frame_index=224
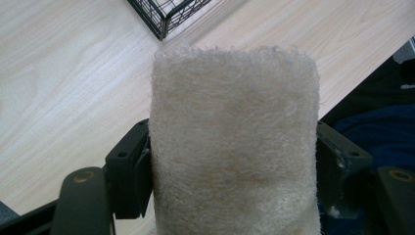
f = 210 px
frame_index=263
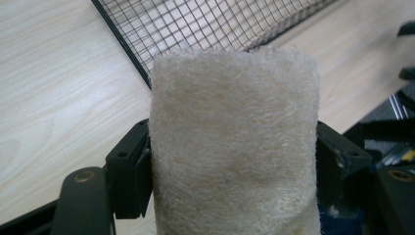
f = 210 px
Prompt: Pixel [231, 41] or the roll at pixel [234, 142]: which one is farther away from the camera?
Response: pixel [231, 41]

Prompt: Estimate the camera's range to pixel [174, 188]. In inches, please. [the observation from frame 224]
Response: 2.7 inches

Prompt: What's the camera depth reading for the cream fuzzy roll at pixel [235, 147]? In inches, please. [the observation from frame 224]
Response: 2.5 inches

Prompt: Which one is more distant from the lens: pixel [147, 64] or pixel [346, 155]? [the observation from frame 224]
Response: pixel [147, 64]

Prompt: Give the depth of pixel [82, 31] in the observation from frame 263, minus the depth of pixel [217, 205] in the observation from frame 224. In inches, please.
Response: 7.0 inches

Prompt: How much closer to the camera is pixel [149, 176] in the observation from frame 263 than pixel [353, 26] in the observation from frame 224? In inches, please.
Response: 8.2 inches

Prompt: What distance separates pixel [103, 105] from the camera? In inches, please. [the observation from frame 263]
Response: 10.2 inches

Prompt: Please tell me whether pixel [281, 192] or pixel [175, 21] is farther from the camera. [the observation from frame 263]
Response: pixel [175, 21]

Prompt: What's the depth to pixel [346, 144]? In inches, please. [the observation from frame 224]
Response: 3.0 inches

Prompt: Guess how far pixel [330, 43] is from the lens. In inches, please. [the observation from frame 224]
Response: 11.1 inches

